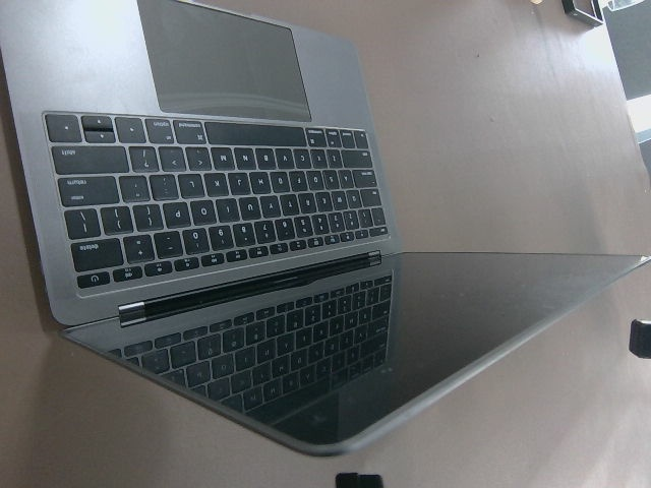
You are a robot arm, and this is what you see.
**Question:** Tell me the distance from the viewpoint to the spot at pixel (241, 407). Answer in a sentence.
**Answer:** Looking through the camera, the spot at pixel (241, 407) is about 0.132m away.

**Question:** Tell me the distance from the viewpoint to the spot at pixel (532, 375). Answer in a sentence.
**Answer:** Looking through the camera, the spot at pixel (532, 375) is about 0.610m away.

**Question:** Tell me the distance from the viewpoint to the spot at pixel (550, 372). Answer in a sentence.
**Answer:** Looking through the camera, the spot at pixel (550, 372) is about 0.644m away.

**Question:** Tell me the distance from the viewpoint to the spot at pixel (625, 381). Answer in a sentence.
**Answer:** Looking through the camera, the spot at pixel (625, 381) is about 0.833m away.

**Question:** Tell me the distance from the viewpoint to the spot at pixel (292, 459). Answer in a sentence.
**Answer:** Looking through the camera, the spot at pixel (292, 459) is about 0.344m away.

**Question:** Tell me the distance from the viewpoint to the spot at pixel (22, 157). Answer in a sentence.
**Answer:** Looking through the camera, the spot at pixel (22, 157) is about 0.253m away.

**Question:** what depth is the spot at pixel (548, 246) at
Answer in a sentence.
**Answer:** The camera's distance to the spot at pixel (548, 246) comes out to 0.714m.

